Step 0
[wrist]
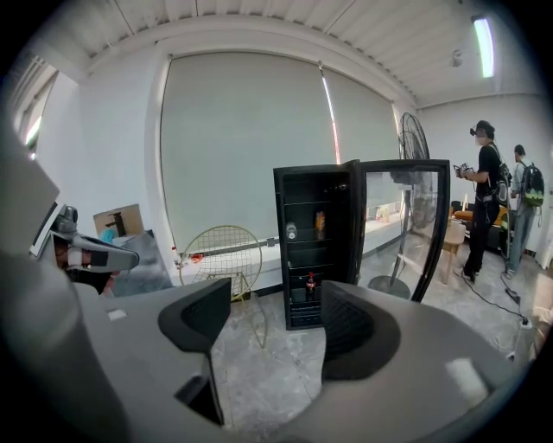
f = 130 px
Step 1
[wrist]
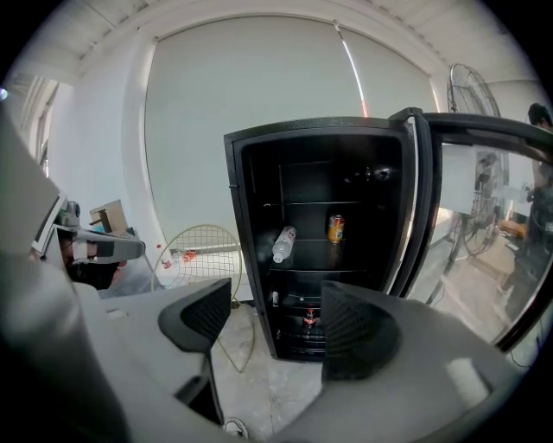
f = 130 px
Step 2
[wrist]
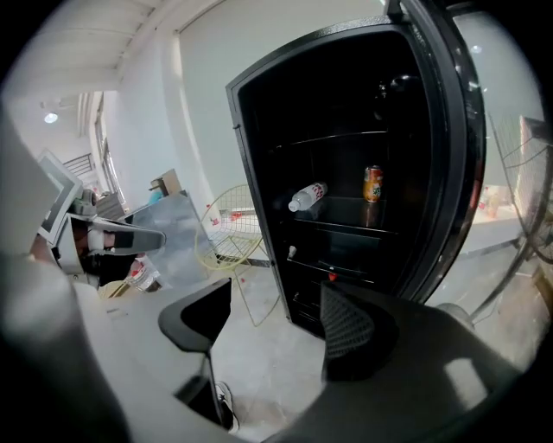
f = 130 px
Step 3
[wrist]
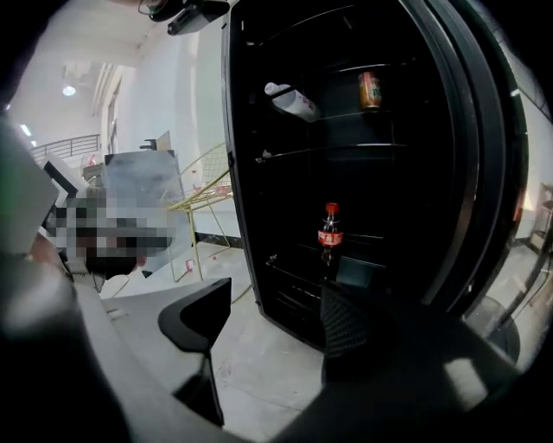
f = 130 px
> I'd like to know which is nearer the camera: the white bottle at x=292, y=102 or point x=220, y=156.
white bottle at x=292, y=102
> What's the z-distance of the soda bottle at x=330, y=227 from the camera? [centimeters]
27.9
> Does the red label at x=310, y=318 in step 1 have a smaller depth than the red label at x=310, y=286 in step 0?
Yes
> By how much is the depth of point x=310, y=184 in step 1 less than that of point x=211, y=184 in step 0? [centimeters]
52.1
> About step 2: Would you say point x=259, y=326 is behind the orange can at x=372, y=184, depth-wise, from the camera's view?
Yes
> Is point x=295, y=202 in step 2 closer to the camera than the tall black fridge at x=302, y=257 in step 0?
Yes
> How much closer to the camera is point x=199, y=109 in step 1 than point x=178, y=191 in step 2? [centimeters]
33.6
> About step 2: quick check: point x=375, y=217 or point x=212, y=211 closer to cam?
point x=375, y=217
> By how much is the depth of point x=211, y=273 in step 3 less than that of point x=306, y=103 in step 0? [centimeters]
35.9
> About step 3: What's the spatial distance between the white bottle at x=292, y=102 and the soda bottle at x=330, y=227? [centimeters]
32.8
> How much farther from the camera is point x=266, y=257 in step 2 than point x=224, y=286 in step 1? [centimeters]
100.8
